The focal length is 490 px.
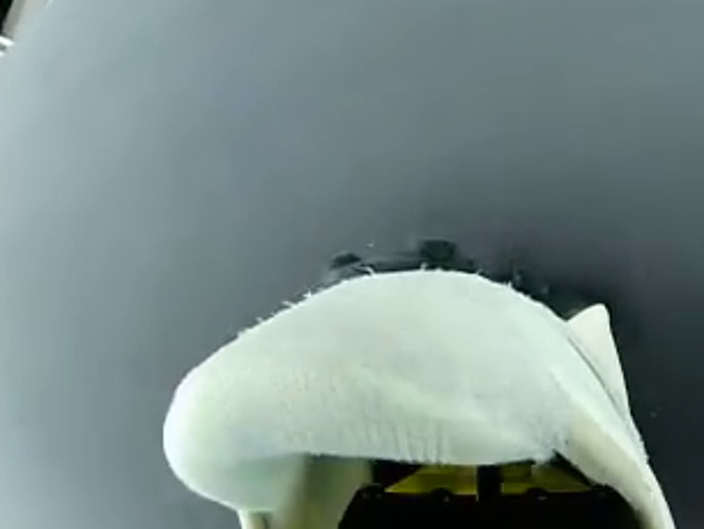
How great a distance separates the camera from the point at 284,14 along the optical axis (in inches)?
8.21

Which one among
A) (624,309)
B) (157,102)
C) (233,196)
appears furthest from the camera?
(157,102)

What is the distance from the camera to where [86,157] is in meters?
0.265

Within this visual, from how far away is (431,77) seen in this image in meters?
0.171

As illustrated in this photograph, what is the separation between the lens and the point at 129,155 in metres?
0.242

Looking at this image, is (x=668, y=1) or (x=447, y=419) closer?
(x=447, y=419)

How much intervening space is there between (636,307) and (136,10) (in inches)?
12.97

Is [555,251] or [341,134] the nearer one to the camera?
[555,251]

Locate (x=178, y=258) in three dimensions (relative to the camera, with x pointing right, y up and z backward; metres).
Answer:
(-0.081, 0.002, -0.214)

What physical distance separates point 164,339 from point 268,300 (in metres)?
0.064

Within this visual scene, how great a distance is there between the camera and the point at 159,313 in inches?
8.51

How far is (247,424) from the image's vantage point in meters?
0.082

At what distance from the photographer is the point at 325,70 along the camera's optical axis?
0.630 feet

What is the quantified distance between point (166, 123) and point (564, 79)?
0.189 metres

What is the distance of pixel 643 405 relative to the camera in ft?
0.412

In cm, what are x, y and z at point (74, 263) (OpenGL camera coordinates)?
(-16.8, 0.0, -25.6)

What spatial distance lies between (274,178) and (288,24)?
76 millimetres
